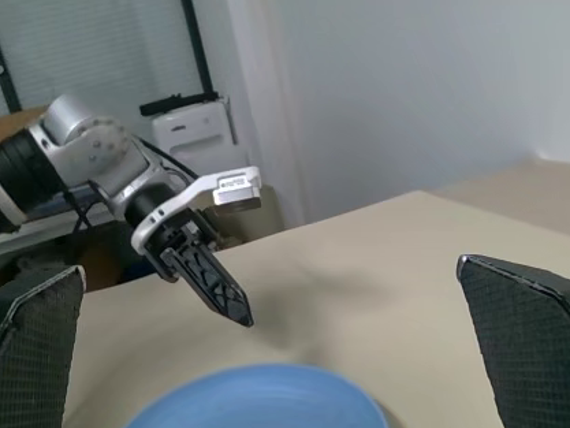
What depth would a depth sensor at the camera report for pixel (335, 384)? Pixel (335, 384) is at a depth of 37.7 cm.
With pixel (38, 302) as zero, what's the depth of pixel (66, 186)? The extra depth of pixel (66, 186) over pixel (38, 302) is 35.6 cm.
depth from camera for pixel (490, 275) In this image, the depth of pixel (490, 275) is roughly 9.5 cm.
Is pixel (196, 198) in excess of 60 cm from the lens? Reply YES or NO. NO.
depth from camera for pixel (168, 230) Relative to the camera, pixel (168, 230) sits at a depth of 41.8 cm.
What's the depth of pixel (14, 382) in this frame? The z-distance from the camera to pixel (14, 382) is 6.5 cm.
